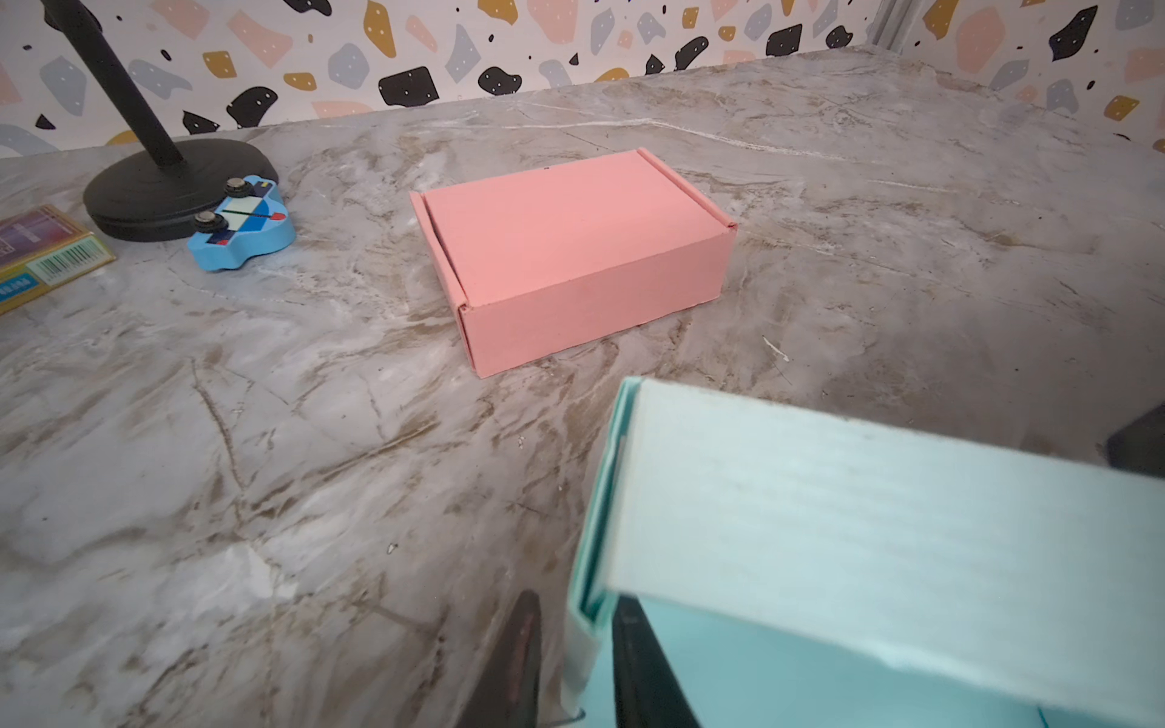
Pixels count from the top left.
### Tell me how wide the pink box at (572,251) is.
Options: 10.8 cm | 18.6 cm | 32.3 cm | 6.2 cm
10.8 cm

